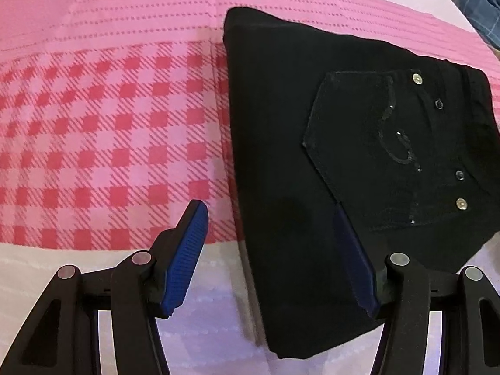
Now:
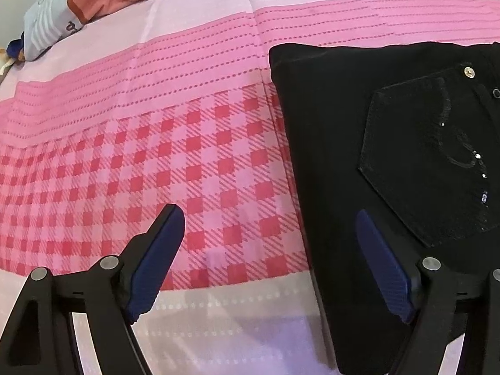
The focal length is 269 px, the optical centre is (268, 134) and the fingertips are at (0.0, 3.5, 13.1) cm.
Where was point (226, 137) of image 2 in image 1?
[163, 90]
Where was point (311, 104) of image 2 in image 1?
[262, 70]
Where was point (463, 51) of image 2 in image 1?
[415, 59]
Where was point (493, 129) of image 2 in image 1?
[431, 135]
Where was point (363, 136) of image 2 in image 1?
[309, 113]
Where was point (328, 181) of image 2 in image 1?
[270, 150]
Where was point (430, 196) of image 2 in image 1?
[369, 184]
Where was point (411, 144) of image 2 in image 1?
[356, 131]
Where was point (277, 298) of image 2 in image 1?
[203, 268]
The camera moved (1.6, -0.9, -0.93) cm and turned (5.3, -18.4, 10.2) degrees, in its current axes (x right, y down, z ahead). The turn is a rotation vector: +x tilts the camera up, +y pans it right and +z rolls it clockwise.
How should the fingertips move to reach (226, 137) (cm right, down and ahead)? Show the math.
In image 1: (163, 90)
Lens distortion: too large to triangulate
Depth ≈ 21.6 cm
Right of the camera = (x - centre x) · depth / focal length = (226 - 268) · 21.6 / 269 = -3.4 cm
Down from the camera = (y - centre y) · depth / focal length = (137 - 134) · 21.6 / 269 = 0.2 cm
From the fingertips = (right, down, depth) - fingertips = (-3.4, 0.2, 21.6) - (0.0, 3.5, 13.1) = (-3.4, -3.3, 8.5) cm
Would the fingertips close on that exact spot? no
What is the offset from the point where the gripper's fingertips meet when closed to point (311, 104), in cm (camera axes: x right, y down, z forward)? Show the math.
In image 1: (262, 70)
Lens distortion: small
Without the rotation = (262, 70) rotated by (-5.3, 18.4, -10.2) degrees = (340, 88)
Disparity in x = 340 - 311 = 29 px
Pixels from centre = 340 - 268 = 72 px
Depth = (focal length · move right - pixels from centre · move ahead) / disparity = (269 · 1.6 - 72 · (-0.93)) / 29 = (430.4 - (-66.96)) / 29 = 497.36 / 29 = 17.2 cm
Right of the camera = (x - centre x) · depth / focal length = (311 - 268) · 17.2 / 269 = 2.7 cm
Down from the camera = (y - centre y) · depth / focal length = (104 - 134) · 17.2 / 269 = -1.9 cm
From the fingertips = (right, down, depth) - fingertips = (2.7, -1.9, 17.2) - (0.0, 3.5, 13.1) = (2.7, -5.4, 4.1) cm
Would the fingertips close on that exact spot? no
